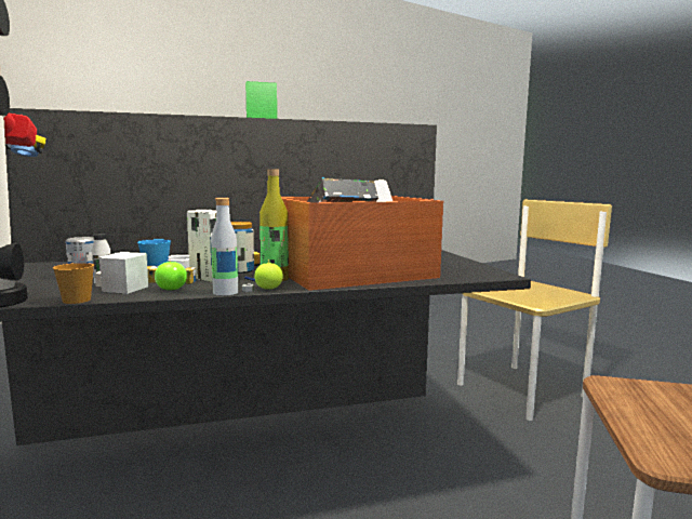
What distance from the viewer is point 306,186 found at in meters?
1.835

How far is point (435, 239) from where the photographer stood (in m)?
1.354

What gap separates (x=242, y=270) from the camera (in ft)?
4.631

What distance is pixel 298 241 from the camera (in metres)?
1.265

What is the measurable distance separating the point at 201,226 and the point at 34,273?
539 millimetres

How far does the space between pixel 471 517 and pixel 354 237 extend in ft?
2.868

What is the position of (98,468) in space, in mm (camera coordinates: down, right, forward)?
(689, -813, 1588)

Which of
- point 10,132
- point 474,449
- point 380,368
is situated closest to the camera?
point 10,132

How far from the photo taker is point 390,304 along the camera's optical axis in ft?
6.605

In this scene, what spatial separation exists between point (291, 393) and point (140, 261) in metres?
0.977

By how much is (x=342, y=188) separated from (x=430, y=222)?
10.36 inches

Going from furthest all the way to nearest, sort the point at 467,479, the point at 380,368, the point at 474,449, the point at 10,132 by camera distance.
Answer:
the point at 380,368, the point at 474,449, the point at 467,479, the point at 10,132

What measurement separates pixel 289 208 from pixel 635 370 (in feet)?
6.854

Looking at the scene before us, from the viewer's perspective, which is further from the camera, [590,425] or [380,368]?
[380,368]

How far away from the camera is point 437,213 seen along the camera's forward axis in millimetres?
1343

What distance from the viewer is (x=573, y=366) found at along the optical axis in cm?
248.8

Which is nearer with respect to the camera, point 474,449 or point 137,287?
point 137,287

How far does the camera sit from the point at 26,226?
160.8cm

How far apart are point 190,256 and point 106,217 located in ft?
1.752

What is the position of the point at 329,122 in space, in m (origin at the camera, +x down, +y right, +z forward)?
(-0.515, -0.063, 1.817)

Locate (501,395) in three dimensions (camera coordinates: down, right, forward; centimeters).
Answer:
(60.5, 69.1, 214.9)

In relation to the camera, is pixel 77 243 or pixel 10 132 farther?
pixel 77 243

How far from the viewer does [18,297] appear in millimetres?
1063
